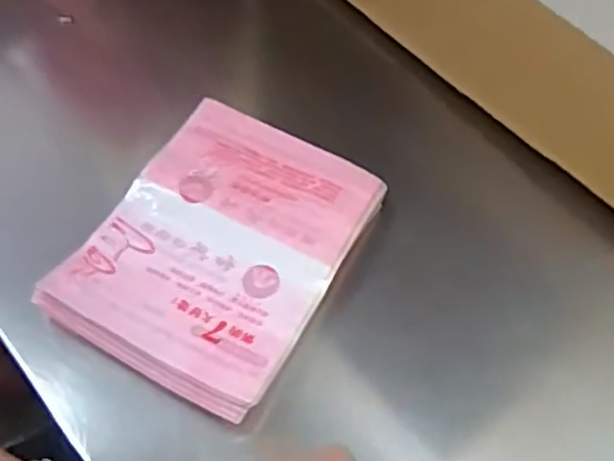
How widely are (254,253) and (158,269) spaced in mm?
52

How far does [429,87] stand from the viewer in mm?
517

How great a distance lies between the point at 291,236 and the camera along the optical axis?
15.45 inches

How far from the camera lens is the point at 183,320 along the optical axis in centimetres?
36.5

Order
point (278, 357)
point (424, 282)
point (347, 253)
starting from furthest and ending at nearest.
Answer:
point (424, 282) → point (347, 253) → point (278, 357)

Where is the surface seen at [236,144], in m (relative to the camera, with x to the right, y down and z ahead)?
(-0.042, -0.052, 0.430)

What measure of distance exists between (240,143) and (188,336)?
0.13 m

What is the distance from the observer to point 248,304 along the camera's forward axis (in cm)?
37.6

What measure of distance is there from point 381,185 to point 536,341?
0.34 metres

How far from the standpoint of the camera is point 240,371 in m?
0.35

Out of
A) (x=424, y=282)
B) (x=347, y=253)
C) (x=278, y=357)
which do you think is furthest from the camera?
(x=424, y=282)

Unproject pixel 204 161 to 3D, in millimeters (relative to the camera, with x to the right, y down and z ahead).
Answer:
(-60, -40, 418)

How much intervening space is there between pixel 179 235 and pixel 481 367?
0.43 metres

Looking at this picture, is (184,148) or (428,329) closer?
(184,148)

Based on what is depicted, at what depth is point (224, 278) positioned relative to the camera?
0.38 metres

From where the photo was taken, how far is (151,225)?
0.40 meters

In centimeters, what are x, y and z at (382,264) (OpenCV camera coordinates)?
(7.3, 3.3, 69.4)

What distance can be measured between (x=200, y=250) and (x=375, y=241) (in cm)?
31.1

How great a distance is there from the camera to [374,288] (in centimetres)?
71.2

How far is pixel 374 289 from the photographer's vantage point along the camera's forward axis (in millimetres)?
713

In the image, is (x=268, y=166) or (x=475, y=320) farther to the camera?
(x=475, y=320)

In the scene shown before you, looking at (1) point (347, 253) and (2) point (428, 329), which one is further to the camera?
(2) point (428, 329)

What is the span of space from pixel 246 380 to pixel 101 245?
0.11m
